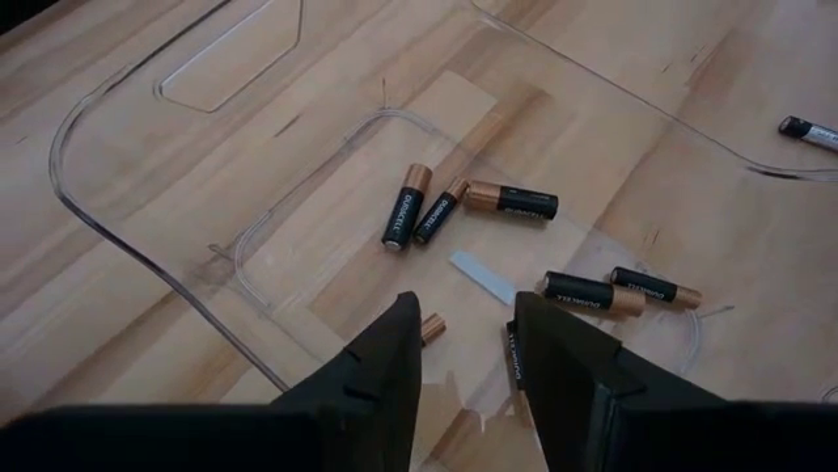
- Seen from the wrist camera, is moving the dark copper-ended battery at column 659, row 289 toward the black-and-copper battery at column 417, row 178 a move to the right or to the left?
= left
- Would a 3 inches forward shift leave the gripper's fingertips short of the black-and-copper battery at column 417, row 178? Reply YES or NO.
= YES
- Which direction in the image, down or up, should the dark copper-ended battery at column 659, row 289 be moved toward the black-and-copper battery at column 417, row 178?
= up
